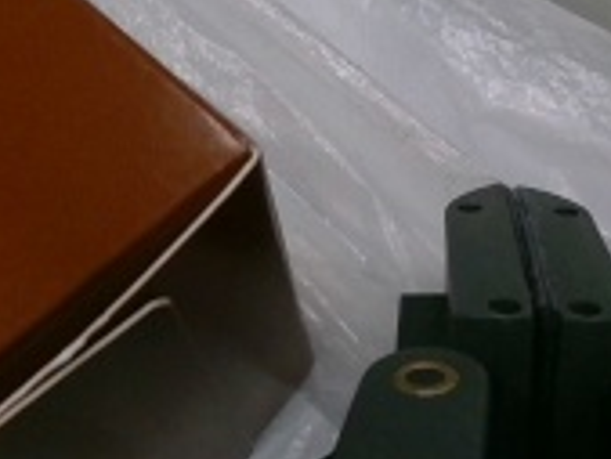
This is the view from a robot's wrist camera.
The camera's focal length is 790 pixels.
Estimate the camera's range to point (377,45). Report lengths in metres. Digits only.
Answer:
0.13
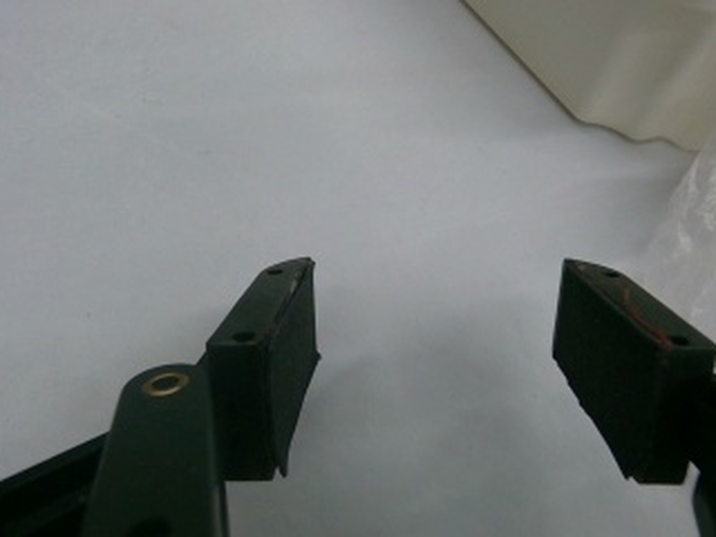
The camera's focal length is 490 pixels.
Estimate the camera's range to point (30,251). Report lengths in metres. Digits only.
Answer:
0.13
